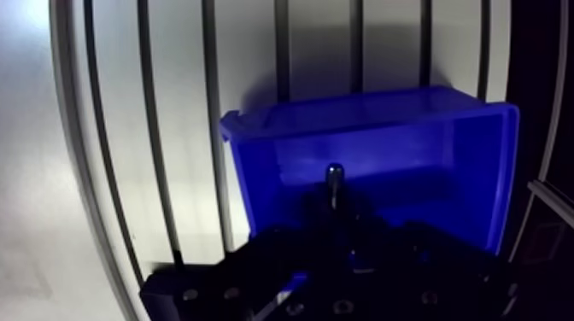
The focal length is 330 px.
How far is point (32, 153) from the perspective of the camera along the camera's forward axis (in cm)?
24.4

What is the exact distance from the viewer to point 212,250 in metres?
0.28

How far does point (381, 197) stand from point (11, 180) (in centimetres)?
35.5

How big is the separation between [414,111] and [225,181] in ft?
0.51

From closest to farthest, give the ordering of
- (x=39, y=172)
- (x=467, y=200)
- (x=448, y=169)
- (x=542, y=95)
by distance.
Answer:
(x=467, y=200) < (x=448, y=169) < (x=39, y=172) < (x=542, y=95)

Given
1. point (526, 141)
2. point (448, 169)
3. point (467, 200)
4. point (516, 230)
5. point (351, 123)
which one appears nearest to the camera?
point (351, 123)

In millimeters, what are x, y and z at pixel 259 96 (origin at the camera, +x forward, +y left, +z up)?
(224, 11, 46)

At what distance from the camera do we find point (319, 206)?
6.05 inches

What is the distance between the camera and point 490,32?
7.46 inches

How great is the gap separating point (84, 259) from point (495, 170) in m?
0.36

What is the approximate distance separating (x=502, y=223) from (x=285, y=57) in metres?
0.18

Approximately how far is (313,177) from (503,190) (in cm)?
13.4

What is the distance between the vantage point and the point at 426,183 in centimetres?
23.5

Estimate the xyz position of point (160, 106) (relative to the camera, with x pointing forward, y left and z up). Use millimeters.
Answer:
(231, 85, 43)

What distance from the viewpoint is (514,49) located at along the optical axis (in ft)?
3.29

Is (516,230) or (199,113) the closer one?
(199,113)

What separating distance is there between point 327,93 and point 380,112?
0.06 meters

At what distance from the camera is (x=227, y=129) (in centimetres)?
17.0

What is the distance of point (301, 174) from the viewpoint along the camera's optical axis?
0.24m

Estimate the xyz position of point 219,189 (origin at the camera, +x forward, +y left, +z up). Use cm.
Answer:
(25.8, 4.4, -2.1)

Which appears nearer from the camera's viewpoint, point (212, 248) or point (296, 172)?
point (296, 172)

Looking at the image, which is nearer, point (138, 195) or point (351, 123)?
point (351, 123)

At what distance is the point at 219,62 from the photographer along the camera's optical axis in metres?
0.22
